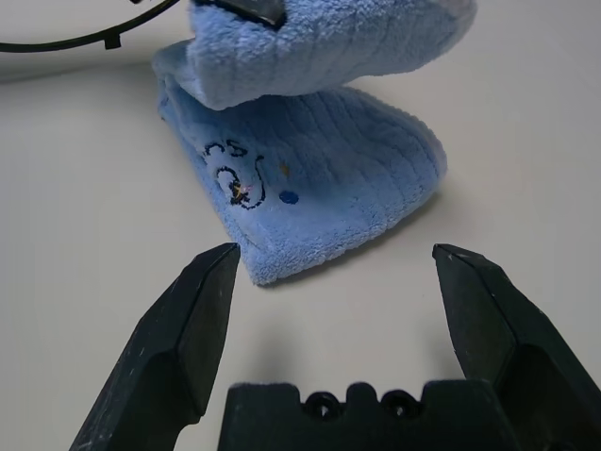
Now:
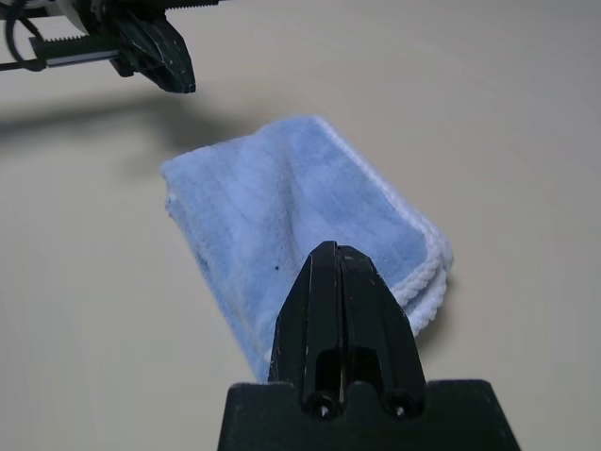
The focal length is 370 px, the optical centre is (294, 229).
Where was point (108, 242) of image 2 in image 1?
[85, 134]
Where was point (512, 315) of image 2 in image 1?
[475, 218]
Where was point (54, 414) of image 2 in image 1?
[34, 277]
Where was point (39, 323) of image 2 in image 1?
[16, 200]
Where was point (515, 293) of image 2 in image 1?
[480, 200]
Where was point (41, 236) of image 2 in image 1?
[15, 124]
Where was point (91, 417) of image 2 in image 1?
[70, 281]
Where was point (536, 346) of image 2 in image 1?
[493, 244]
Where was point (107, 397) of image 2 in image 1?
[85, 266]
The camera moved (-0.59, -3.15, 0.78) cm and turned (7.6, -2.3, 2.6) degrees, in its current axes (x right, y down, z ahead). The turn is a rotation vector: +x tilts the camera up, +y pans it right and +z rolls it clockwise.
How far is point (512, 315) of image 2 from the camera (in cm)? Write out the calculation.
In image 1: (475, 218)
Lens distortion: small
With the camera's turn undone = (475, 218) rotated by (-7.6, 2.3, -2.6) degrees = (495, 259)
Parallax in y = 259 − 315 = -56 px
Pixels from centre = 259 − 229 = 30 px
Depth = (focal length × move down − pixels from centre × move ahead) ÷ parallax = (370 × (-3.15) − 30 × 0.78) ÷ (-56) = (-1165.5 − 23.4) ÷ (-56) = -1188.9 ÷ (-56) = 21.2 cm
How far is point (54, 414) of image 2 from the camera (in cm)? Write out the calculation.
In image 1: (34, 277)
Lens distortion: small
With the camera's turn undone = (34, 277) rotated by (-7.6, 2.3, -2.6) degrees = (52, 338)
Parallax in y = 338 − 414 = -76 px
Pixels from centre = 338 − 229 = 109 px
Depth = (focal length × move down − pixels from centre × move ahead) ÷ parallax = (370 × (-3.15) − 109 × 0.78) ÷ (-76) = (-1165.5 − 85.02) ÷ (-76) = -1250.52 ÷ (-76) = 16.5 cm
